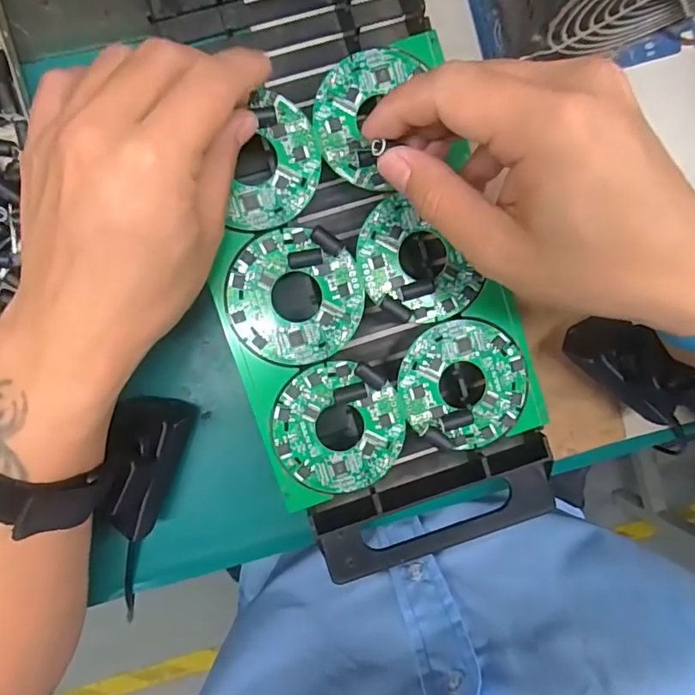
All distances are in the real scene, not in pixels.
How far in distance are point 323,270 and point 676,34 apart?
0.26 m

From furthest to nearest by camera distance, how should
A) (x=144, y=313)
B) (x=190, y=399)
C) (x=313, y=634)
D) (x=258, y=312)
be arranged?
1. (x=313, y=634)
2. (x=190, y=399)
3. (x=258, y=312)
4. (x=144, y=313)

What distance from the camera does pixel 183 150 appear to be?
7.37 inches

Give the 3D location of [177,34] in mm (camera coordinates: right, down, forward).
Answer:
(-92, -171, 276)

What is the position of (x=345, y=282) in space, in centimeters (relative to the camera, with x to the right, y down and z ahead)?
(-0.1, -3.4, 26.2)

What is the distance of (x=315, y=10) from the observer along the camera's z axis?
0.28 meters

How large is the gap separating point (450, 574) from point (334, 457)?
13.4 centimetres

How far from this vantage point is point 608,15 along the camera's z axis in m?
0.26

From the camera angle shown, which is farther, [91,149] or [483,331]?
[483,331]

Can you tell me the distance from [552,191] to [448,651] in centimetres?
24.8

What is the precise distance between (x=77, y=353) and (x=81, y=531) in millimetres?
113

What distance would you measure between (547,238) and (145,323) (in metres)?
0.16

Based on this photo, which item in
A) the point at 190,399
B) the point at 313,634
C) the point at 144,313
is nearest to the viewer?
the point at 144,313

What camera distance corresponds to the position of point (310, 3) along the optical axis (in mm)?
283

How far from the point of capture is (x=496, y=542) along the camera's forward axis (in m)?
0.35

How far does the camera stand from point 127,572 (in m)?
0.29

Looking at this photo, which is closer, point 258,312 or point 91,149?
point 91,149

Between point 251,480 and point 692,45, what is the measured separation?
0.38m

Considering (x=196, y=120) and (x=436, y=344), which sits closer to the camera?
(x=196, y=120)

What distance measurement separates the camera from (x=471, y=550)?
1.136 feet

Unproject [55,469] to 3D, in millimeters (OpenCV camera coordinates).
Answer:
(-121, 51, 211)

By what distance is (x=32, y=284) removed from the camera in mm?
204

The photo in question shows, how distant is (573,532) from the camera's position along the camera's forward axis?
0.33 m
